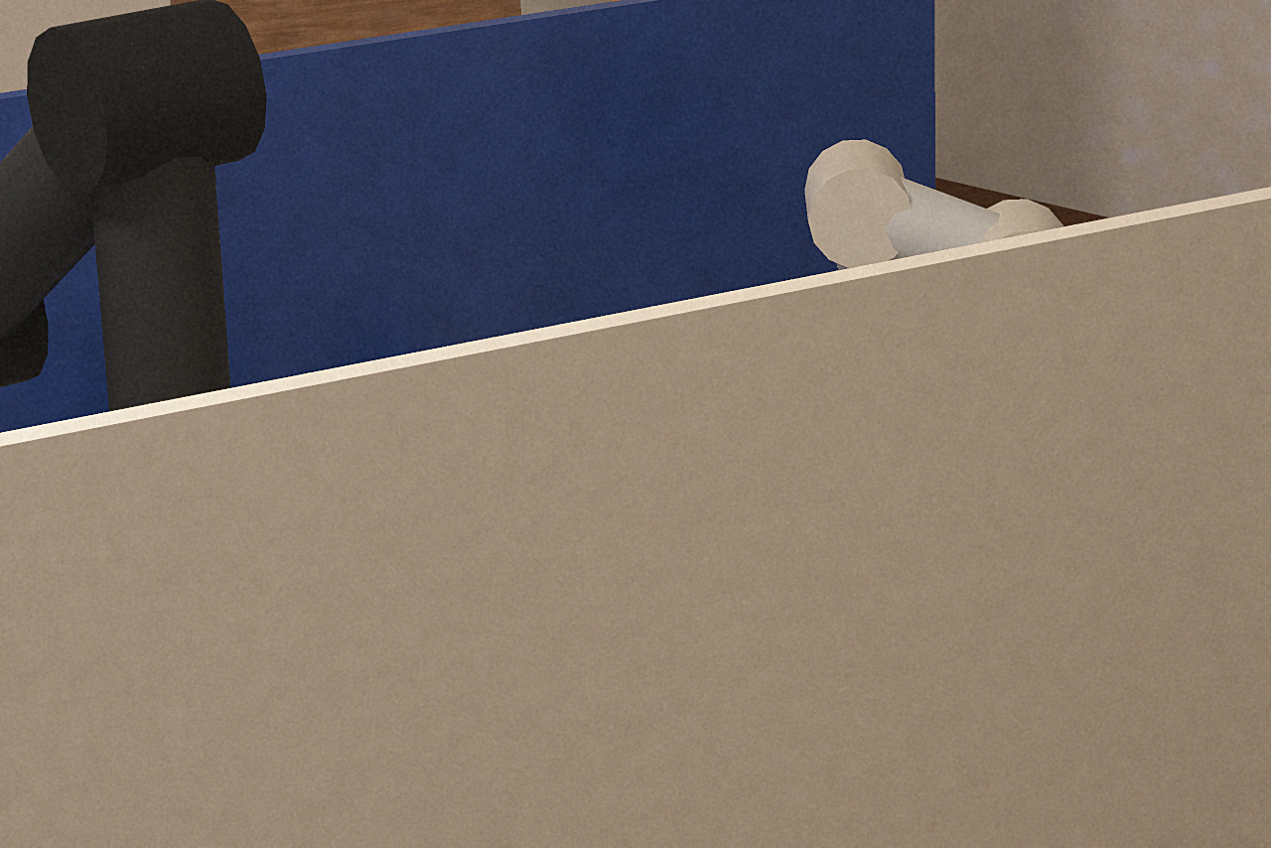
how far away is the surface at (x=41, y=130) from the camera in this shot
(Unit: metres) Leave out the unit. 2.14
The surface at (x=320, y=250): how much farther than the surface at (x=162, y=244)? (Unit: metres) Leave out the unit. 0.84
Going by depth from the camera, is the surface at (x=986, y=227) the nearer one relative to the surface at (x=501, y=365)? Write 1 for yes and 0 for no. 0
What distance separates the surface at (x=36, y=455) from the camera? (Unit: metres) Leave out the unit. 1.76
